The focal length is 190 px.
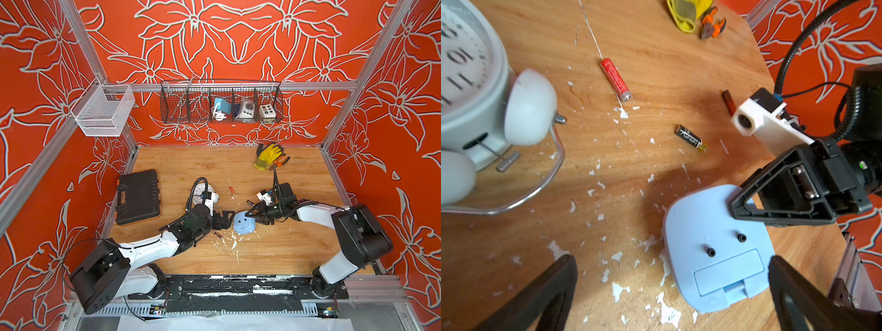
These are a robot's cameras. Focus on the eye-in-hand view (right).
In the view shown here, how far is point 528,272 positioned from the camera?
0.135 m

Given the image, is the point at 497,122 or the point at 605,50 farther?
the point at 605,50

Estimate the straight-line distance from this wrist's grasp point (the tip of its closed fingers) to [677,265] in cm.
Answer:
6.1

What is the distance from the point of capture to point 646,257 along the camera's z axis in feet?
0.587

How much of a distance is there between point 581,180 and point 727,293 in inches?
5.94

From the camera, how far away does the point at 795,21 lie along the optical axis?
551 millimetres

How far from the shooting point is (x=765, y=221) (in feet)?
0.526

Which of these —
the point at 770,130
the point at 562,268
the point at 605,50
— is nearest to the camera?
the point at 562,268

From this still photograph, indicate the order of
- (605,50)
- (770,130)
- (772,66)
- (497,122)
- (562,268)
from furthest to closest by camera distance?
(772,66) → (605,50) → (770,130) → (497,122) → (562,268)

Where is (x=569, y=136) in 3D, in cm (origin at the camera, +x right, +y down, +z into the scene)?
(-8.3, -2.5, 17.7)

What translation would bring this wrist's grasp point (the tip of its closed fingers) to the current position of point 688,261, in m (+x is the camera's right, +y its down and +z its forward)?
(0.014, 0.025, 0.056)

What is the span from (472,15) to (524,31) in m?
0.078

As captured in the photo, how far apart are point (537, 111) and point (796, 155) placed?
200mm

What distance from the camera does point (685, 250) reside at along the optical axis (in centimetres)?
15.5

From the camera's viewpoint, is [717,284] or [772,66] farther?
[772,66]

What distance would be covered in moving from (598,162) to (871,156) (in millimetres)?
267

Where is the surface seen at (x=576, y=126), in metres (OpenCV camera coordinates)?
(-0.080, -0.035, 0.184)

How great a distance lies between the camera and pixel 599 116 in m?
0.200

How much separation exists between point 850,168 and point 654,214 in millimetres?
181

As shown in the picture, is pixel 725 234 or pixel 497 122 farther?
pixel 725 234

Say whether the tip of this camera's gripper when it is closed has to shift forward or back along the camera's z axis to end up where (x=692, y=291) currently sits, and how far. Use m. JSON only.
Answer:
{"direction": "forward", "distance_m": 0.049}

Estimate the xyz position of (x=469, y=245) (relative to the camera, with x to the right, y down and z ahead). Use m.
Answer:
(-0.117, 0.046, 0.126)

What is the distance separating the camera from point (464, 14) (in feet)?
0.393

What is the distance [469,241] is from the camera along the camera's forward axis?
126 millimetres

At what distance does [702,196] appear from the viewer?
0.560ft

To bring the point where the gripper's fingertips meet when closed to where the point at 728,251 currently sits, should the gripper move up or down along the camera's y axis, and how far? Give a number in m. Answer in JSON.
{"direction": "down", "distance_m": 0.020}

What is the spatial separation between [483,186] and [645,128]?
147mm
